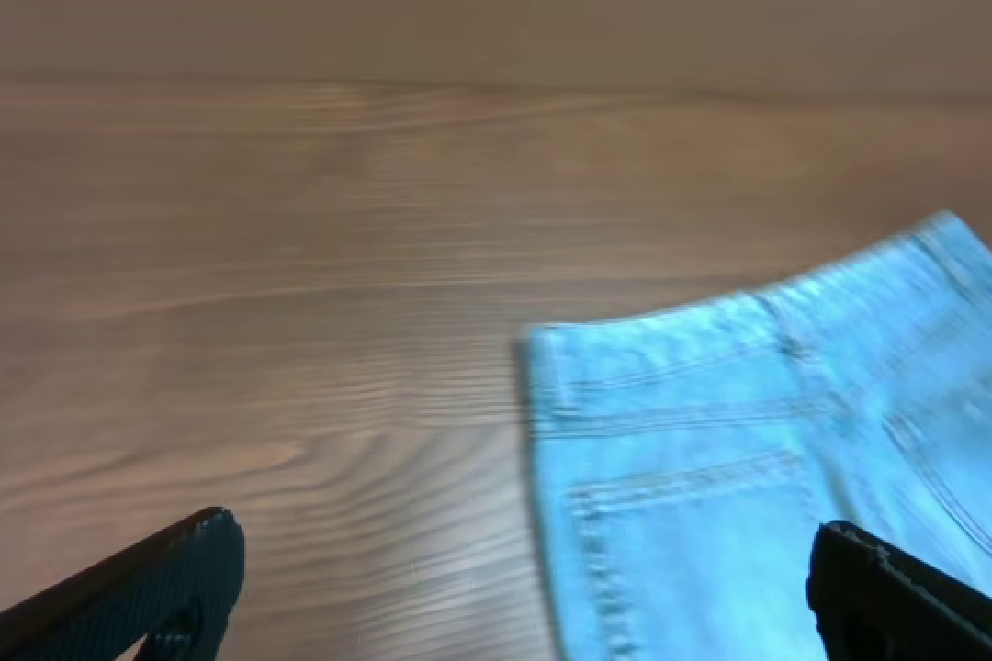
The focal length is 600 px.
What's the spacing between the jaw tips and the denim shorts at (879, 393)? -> ~36 cm
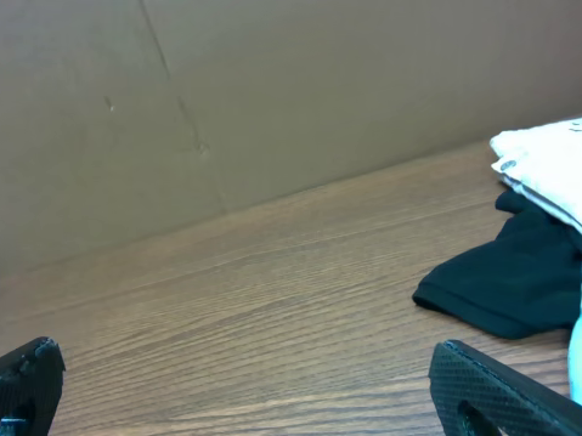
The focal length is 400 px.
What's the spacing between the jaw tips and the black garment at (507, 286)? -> ~30 cm
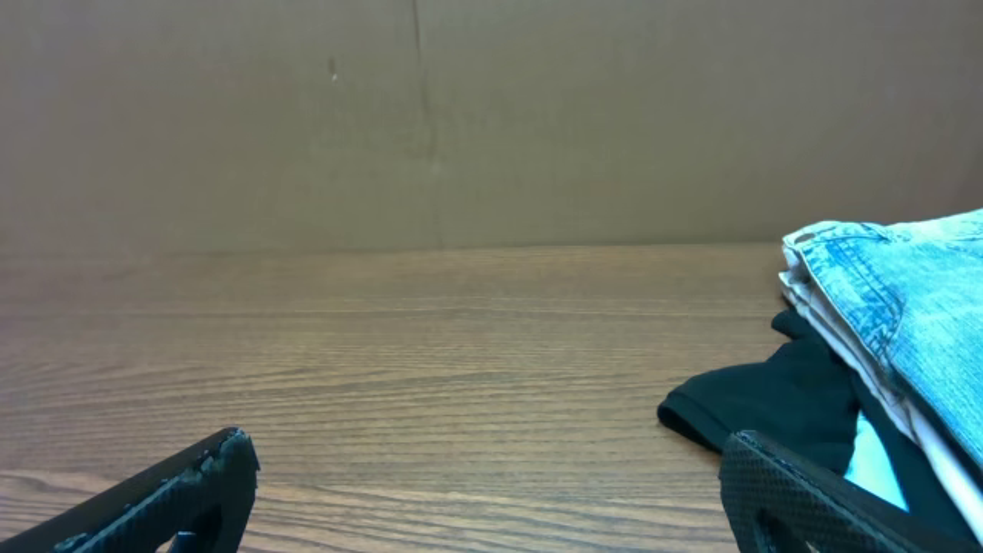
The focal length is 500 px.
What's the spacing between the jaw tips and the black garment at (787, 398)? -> ~32 cm
